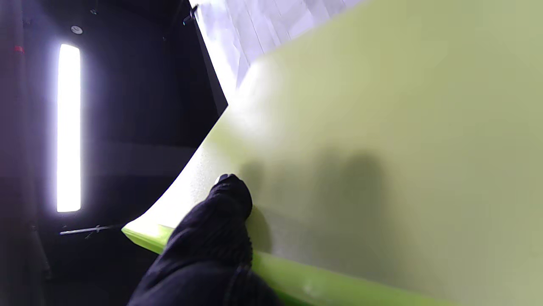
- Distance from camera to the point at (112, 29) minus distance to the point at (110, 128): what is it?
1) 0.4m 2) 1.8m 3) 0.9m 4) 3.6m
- 1
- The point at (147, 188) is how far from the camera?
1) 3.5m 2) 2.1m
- 2
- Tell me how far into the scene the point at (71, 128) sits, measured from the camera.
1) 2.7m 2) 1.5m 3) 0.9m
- 2
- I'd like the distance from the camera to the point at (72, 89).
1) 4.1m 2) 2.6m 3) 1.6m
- 3
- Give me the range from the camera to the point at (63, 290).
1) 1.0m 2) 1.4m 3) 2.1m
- 2
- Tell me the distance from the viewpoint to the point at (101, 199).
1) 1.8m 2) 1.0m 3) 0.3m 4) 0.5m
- 1
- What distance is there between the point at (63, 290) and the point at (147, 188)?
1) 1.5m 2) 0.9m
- 2
